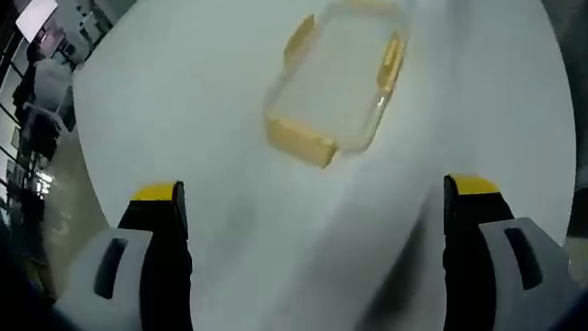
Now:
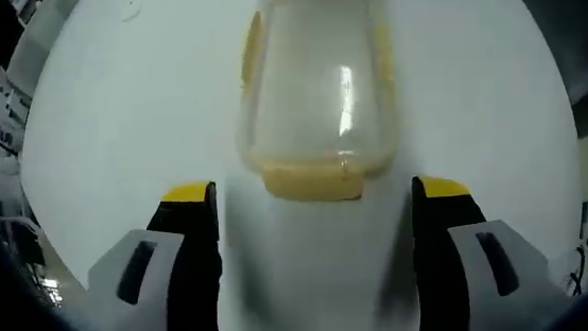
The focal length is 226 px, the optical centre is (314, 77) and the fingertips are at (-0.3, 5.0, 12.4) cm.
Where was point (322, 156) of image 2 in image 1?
[315, 128]
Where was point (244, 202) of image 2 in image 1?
[248, 142]
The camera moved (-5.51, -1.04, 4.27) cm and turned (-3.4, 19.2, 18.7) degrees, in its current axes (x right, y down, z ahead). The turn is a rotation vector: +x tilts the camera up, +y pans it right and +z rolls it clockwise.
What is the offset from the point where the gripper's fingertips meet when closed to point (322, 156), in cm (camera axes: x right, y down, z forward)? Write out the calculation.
In image 1: (315, 128)
Lens distortion: small
Without the rotation = (315, 128) rotated by (3.4, -19.2, -18.7) degrees = (253, 126)
Disparity in x = 253 - 322 = -69 px
Pixels from centre = 253 - 314 = -61 px
Depth = (focal length * move right - pixels from centre * move ahead) / disparity = (226 * (-5.51) - (-61) * 4.27) / (-69) = (-1245.26 - (-260.47)) / (-69) = -984.79 / (-69) = 14.3 cm
Right of the camera ~ 0.5 cm
Down from the camera ~ 5.2 cm
Offset = (right, down, depth) - fingertips = (0.5, 5.2, 14.3) - (-0.3, 5.0, 12.4) = (0.8, 0.2, 1.9) cm
Would the fingertips close on that exact spot? no
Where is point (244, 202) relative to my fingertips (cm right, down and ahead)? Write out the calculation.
In image 1: (248, 142)
Lens distortion: too large to triangulate
Estimated depth ~ 13.3 cm
Right of the camera ~ -4.8 cm
Down from the camera ~ 8.6 cm
Offset = (right, down, depth) - fingertips = (-4.8, 8.6, 13.3) - (-0.3, 5.0, 12.4) = (-4.5, 3.6, 0.9) cm
Would the fingertips close on that exact spot? no
